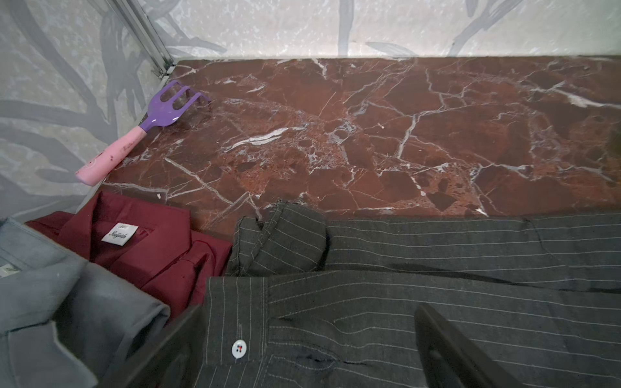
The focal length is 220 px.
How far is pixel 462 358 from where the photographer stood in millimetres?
65

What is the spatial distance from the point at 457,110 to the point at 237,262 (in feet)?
1.169

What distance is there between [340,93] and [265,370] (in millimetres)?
353

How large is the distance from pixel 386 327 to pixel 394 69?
369mm

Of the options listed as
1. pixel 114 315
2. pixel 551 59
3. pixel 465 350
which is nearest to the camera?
pixel 465 350

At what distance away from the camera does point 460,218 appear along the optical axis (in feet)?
0.808

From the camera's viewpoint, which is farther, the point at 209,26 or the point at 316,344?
the point at 209,26

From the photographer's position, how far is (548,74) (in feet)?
1.112

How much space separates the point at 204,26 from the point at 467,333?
58.8 cm

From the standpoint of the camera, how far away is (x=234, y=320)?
0.596 feet

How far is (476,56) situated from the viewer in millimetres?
401

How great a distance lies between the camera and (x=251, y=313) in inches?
7.29

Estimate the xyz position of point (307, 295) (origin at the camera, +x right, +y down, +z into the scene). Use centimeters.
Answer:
(-0.2, 8.6, 19.6)

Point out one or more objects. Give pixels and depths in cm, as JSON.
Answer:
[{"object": "buttoned cuff", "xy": [238, 322], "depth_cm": 18.2}, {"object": "plain grey collared shirt", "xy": [67, 302], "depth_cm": 18.2}, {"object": "dark red shirt", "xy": [151, 242], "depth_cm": 23.7}]

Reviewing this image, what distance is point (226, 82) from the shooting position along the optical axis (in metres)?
0.399

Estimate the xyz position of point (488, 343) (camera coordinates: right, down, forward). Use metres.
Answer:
(0.150, 0.118, 0.181)

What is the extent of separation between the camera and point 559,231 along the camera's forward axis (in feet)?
0.711

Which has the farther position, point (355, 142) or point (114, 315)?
point (355, 142)
